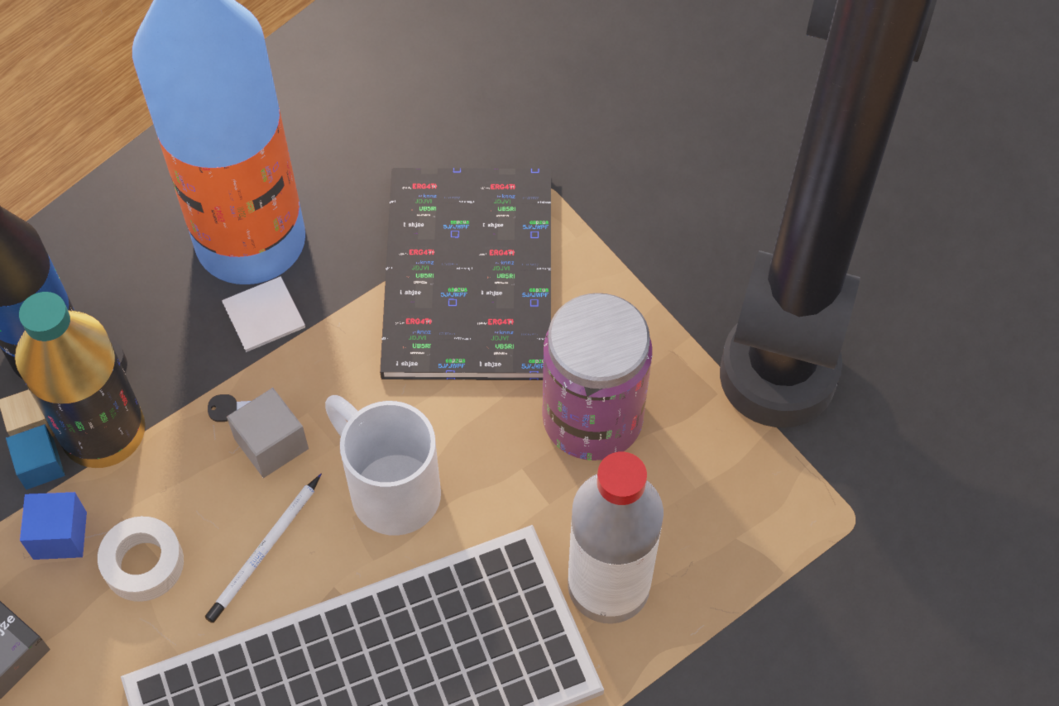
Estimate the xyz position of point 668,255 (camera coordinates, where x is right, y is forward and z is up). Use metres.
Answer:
(0.109, 1.284, 0.077)

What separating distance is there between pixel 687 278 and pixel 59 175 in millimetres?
1204

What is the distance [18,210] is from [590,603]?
4.353ft

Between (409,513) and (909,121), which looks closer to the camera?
(409,513)

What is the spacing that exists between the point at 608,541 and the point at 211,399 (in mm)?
360

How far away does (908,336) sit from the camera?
4.094 feet

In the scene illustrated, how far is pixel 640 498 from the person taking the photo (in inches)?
39.51

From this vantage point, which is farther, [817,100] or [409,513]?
[409,513]

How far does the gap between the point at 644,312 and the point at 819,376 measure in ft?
0.489

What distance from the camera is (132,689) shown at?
3.597 feet

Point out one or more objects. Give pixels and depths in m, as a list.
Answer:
- cube (21, 413): 1.183 m
- bottle (78, 383): 1.088 m

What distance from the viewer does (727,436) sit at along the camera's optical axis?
1.206m

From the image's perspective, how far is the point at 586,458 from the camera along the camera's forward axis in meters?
1.187

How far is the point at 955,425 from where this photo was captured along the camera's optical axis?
1.211 metres

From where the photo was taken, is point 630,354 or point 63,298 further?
point 63,298

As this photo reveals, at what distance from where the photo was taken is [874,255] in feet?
4.214

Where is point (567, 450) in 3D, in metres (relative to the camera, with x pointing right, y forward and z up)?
(0.028, 1.186, -0.071)

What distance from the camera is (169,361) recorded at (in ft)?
4.057
